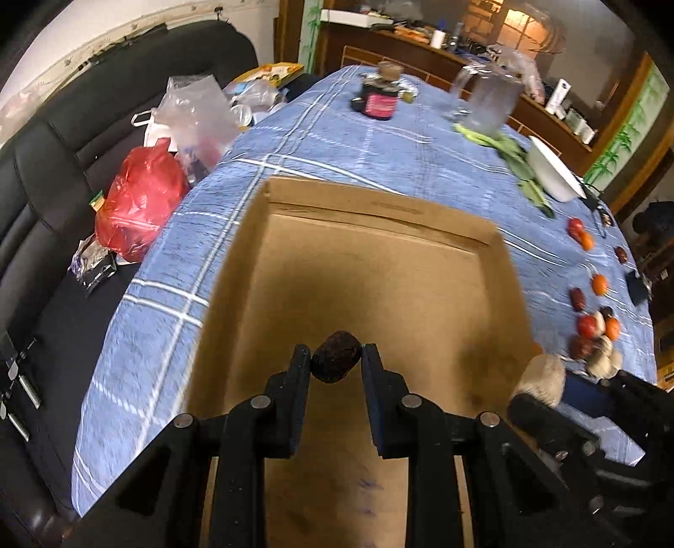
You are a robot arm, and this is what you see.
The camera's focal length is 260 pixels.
After spinning the image a half circle, would the cardboard tray located at x=501, y=274 lie right or left of centre?
left
Is the cardboard tray located at x=501, y=274's pixel x-coordinate greater than half the image width?
yes
